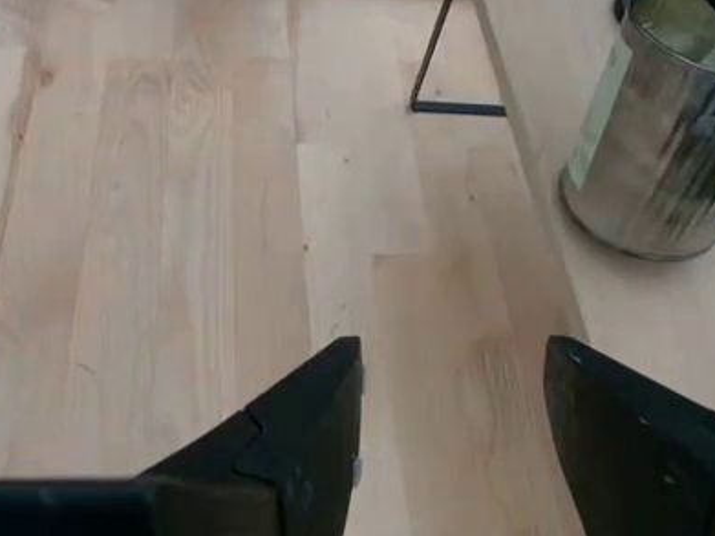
**Question:** Quick one: depth of the spot at column 213, row 295? Use centimeters.
**Answer:** 38.6

**Question:** Given the spot at column 317, row 396 and the spot at column 578, row 74, return the one closer to the camera.
**Answer:** spot at column 317, row 396

**Question:** What depth does the camera see the spot at column 481, row 439 at? Use centimeters.
**Answer:** 36.9

**Question:** Give the depth of the spot at column 110, row 454 relative to the camera. Use centimeters.
**Answer:** 33.3

